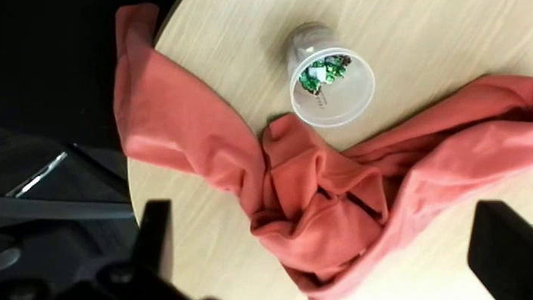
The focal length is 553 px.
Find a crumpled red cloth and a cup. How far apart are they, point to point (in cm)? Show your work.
Crumpled red cloth: pixel (302, 220), depth ≈ 71.4 cm
Cup: pixel (344, 99), depth ≈ 66.3 cm
Gap in the image plane ≈ 15.6 cm
Depth gap = 71.4 − 66.3 = 5.1 cm
Total distance = √(gap in the image plane² + depth gap²) = √(15.6² + 5.1²) = 16.4 cm
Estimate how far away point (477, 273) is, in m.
0.157
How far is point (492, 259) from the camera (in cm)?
14.8
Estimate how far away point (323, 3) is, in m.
0.665
